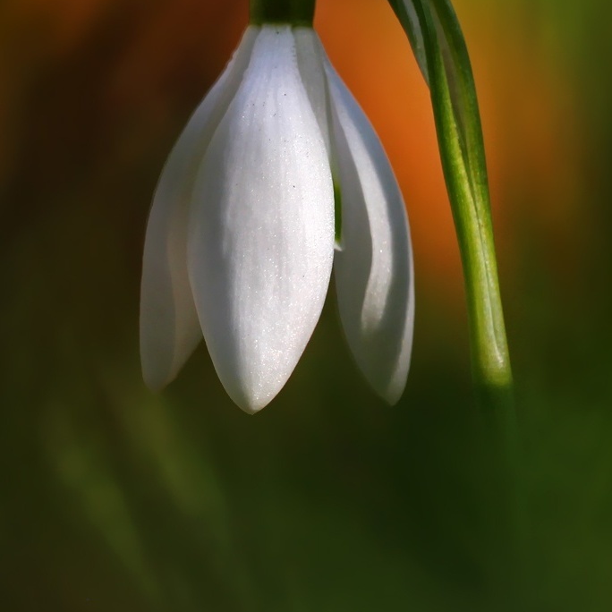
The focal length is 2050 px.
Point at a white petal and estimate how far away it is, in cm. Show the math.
Position in the image: (261, 228)
Opposite edges: (250, 412), (276, 30)
Span in pixels = √((276 − 250)² + (412 − 30)²) = 383 px
Real span ≈ 2.3 cm
Depth = focal length × real span / span in pixels = 2050 × 2.3 / 383 = 12.3 cm
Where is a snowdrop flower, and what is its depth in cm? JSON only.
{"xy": [276, 209], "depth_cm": 12.4}
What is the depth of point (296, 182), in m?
0.124
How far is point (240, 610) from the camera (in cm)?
13.7
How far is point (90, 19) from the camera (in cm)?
13.5
